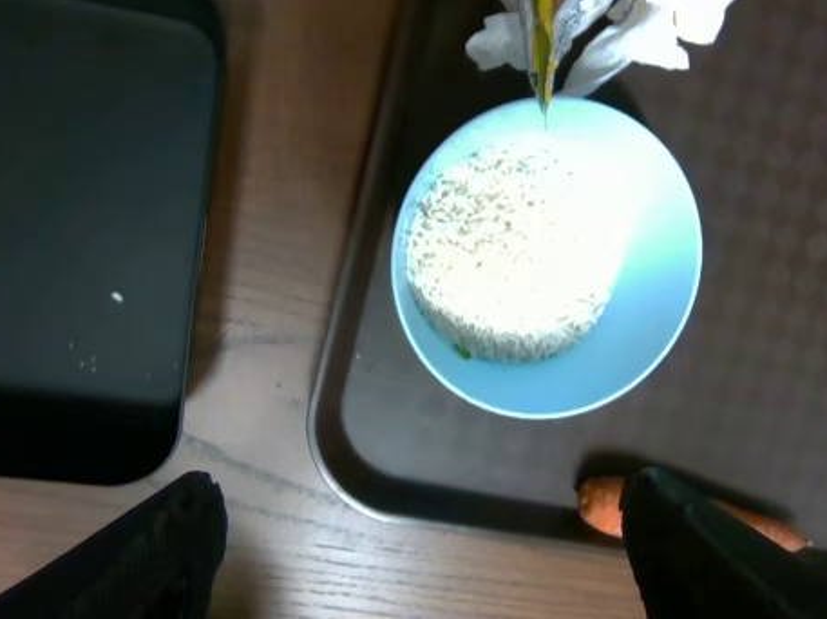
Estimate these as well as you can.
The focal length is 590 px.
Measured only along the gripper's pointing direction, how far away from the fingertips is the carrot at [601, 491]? The carrot at [601, 491] is 0.133 m ahead.
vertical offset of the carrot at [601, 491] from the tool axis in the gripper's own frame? Move 0.129 m down.
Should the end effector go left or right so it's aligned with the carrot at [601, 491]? My answer: right.
